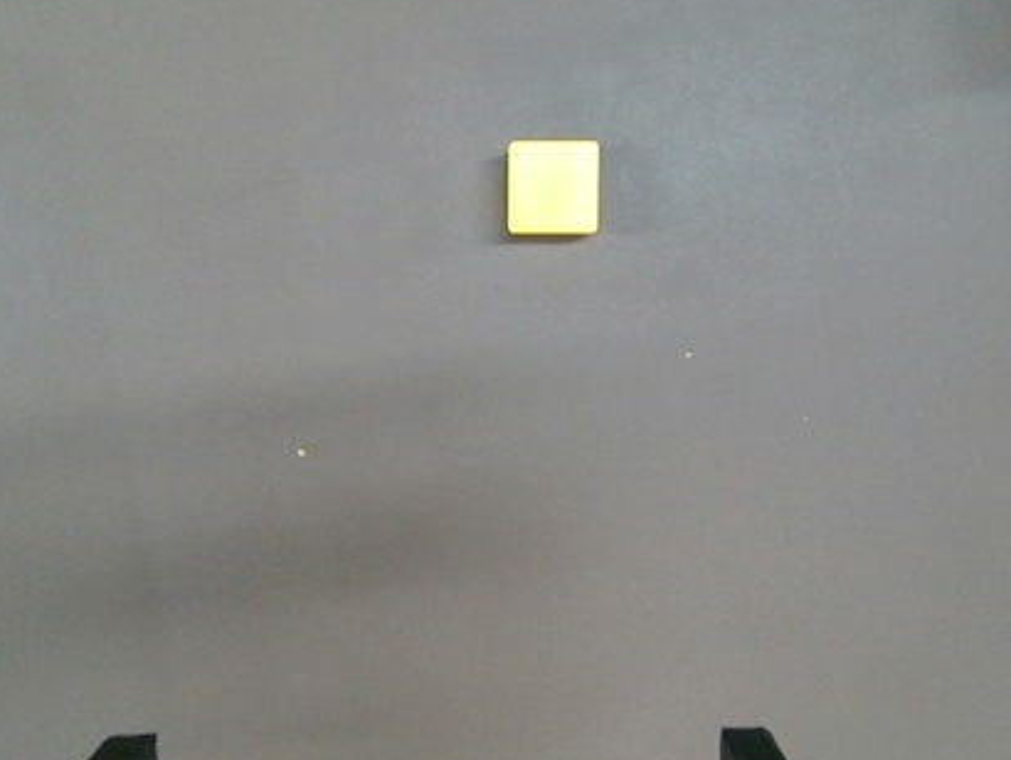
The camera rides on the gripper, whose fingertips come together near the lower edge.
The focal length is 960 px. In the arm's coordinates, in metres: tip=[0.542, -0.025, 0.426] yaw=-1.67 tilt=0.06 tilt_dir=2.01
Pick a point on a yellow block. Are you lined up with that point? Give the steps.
Yellow block: at (556, 173)
Spot straight below the gripper: (513, 396)
Error right in the image ≈ 0.026 m
Error up in the image ≈ 0.129 m
Image right, in the arm's axes = (cos(yaw), sin(yaw)) = (cos(-1.67), sin(-1.67)) = (-0.099, -0.995)
Image up, in the arm's axes = (-sin(yaw), cos(yaw)) = (0.995, -0.099)
Move = error right · image right + error up · image up = 0.026 · (-0.099, -0.995) + 0.129 · (0.995, -0.099) = (0.126, -0.039) m
New position = tip + move = (0.542, -0.025) + (0.126, -0.039) = (0.668, -0.064) m
Distance to move = √(0.126² + (-0.039)²) = 0.132 m
Lined up (within 0.02 m)? 0.132 ≥ 0.02, so no
